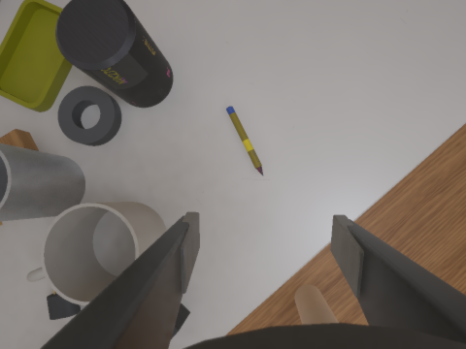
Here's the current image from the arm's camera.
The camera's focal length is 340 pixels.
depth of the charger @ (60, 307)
That's 14.3 in.
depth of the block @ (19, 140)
That's 14.7 in.
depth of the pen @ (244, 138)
That's 14.6 in.
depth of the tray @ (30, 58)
That's 15.9 in.
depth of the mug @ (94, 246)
That's 15.0 in.
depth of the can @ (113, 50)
That's 10.6 in.
